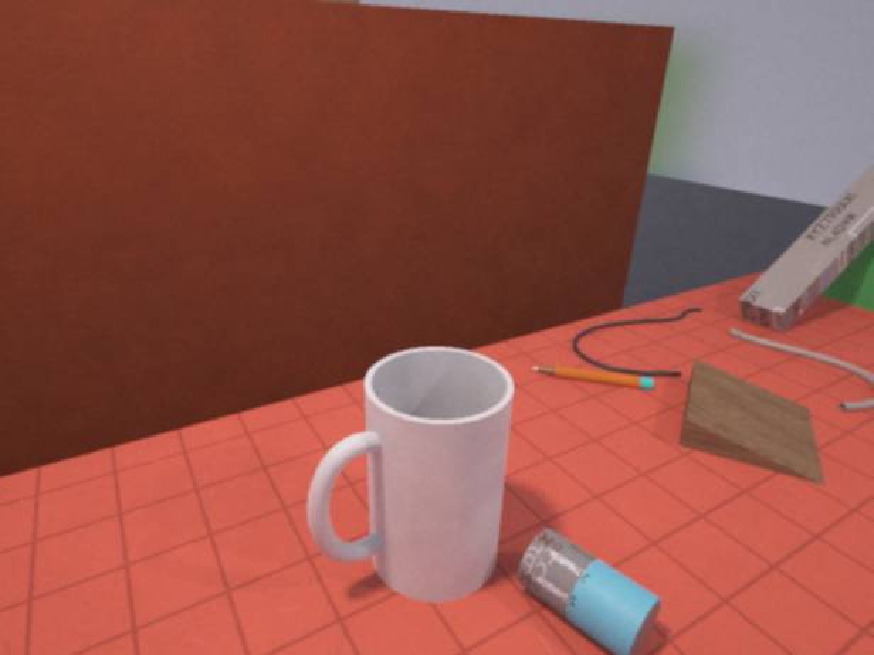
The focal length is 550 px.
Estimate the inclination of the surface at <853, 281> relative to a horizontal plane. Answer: approximately 90°
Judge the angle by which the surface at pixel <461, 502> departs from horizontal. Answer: approximately 90°
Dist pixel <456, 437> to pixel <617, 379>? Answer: approximately 28.8 cm
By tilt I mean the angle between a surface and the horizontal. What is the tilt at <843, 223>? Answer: approximately 33°
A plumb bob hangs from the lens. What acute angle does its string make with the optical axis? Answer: approximately 65°
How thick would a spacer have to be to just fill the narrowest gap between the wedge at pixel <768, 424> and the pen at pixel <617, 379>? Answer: approximately 2.8 cm
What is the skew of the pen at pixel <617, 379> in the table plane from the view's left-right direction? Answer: approximately 14°
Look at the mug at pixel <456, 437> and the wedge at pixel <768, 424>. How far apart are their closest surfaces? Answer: approximately 17.4 cm
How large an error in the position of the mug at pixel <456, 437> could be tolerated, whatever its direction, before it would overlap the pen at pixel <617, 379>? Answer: approximately 19.1 cm
